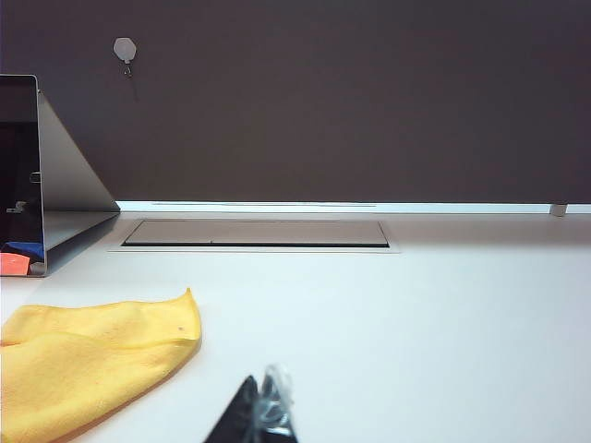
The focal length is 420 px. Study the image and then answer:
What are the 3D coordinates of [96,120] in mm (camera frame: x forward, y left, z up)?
(639, 309, 151)

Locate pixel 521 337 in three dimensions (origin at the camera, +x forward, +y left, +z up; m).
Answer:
(0.401, -0.210, -0.112)

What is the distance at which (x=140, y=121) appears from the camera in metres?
0.640

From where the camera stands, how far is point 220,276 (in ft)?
1.657

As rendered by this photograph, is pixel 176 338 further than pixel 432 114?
No

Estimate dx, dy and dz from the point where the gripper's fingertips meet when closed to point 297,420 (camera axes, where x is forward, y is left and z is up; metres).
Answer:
(0.212, -0.007, -0.109)

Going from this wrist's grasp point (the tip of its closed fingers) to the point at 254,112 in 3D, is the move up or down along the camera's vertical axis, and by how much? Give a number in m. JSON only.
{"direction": "up", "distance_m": 0.201}

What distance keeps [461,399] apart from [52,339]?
33.1 cm

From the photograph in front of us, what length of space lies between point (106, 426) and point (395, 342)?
24.7 cm

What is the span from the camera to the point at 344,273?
0.514m

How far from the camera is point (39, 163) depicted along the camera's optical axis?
18.93 inches

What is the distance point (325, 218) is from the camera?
68.5 centimetres

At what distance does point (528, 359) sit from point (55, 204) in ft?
2.040

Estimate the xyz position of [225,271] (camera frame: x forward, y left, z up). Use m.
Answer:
(0.515, 0.092, -0.064)

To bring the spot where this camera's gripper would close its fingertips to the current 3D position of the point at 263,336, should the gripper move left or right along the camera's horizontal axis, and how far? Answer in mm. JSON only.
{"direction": "left", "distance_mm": 26}

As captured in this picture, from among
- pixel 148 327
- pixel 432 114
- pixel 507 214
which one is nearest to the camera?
pixel 148 327

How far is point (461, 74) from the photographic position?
2.035 feet

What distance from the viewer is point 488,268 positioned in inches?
21.03

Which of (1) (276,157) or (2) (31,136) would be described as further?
(1) (276,157)

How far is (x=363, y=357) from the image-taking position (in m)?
0.372

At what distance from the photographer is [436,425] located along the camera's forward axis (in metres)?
0.304

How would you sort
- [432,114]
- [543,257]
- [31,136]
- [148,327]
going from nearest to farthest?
[148,327] < [31,136] < [543,257] < [432,114]

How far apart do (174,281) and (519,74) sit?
564mm

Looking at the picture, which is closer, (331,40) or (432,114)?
(331,40)

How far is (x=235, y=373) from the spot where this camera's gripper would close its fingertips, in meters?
0.277

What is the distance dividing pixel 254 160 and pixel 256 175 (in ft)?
0.086

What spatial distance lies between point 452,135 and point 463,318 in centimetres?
33.4
